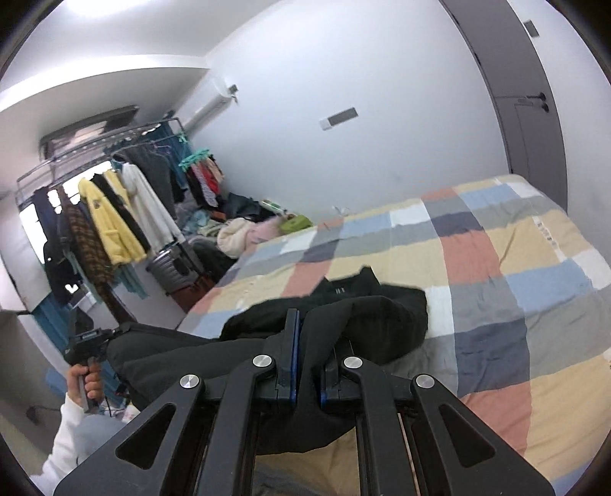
### Work out how far pixel (501, 258) is from the camera's viewpoint.
approx. 0.48 m

### How much extra distance from the camera does pixel (332, 144) have compared with pixel (399, 97)?
approx. 0.43 m

### How far back from the lens is pixel (233, 171)?
approx. 2.32 m

### Pixel (115, 220) vs pixel (226, 150), which is nearer the lens?
pixel (115, 220)

### What's the distance from my viewpoint to pixel (117, 202)?
approx. 1.12 m

### Pixel (501, 258) from pixel (117, 202), distance?
approx. 1.89 m

